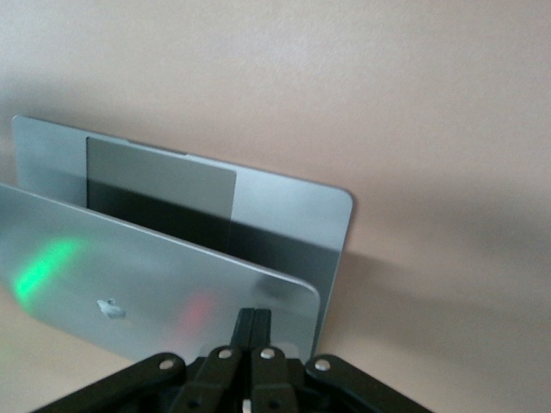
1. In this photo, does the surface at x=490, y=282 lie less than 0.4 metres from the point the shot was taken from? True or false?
True.
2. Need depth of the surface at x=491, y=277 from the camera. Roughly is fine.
0.21 metres.
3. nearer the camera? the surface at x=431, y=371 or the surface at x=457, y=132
The surface at x=457, y=132.
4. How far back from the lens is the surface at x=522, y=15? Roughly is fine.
0.18 metres.
